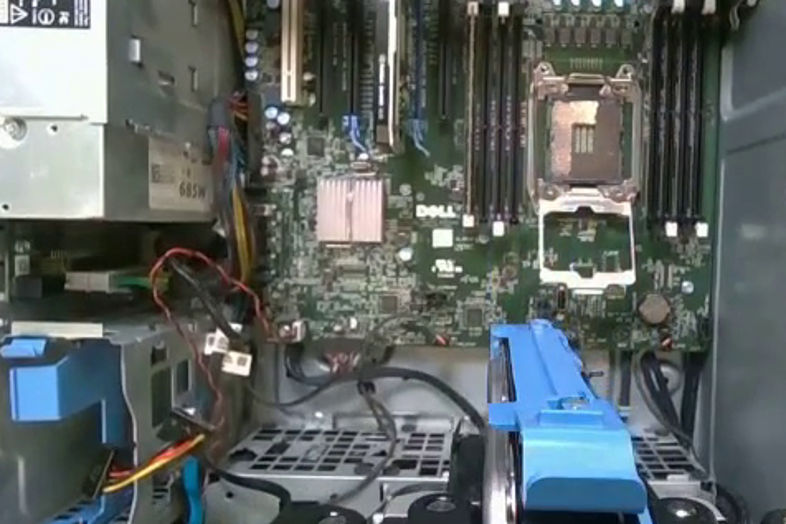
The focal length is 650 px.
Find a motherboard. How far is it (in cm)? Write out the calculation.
Location: (482, 93)
Endpoints: (253, 113), (715, 123)
Span in pixels = sqrt((715 - 253)**2 + (123 - 113)**2) = 462 px
Real span ~ 31.5 cm
Depth = focal length * real span / span in pixels = 650 * 31.5 / 462 = 44.3 cm
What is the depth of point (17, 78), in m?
0.293
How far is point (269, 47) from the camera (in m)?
0.434
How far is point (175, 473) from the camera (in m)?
0.350
